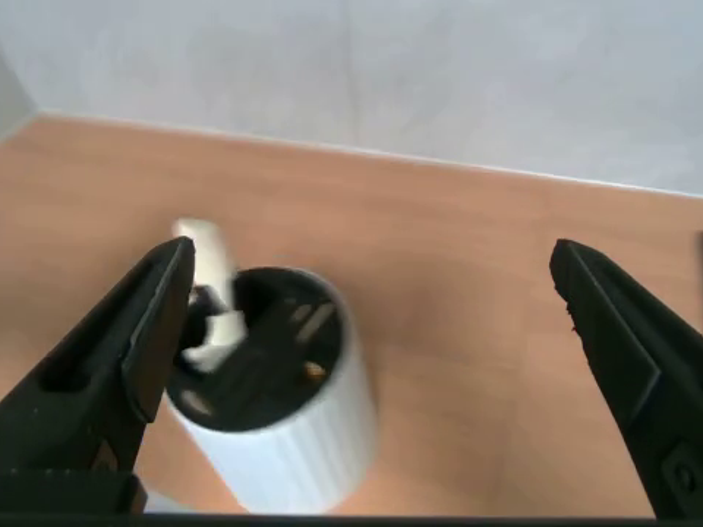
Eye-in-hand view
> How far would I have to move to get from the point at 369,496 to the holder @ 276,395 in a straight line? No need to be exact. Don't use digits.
Twenty-one centimetres
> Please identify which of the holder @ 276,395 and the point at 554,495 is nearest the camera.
The holder @ 276,395
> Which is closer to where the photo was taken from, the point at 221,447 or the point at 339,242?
The point at 221,447
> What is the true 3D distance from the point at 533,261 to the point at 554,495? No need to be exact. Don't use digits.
Thirty-one centimetres
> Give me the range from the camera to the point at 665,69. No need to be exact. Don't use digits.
Fifty-six centimetres
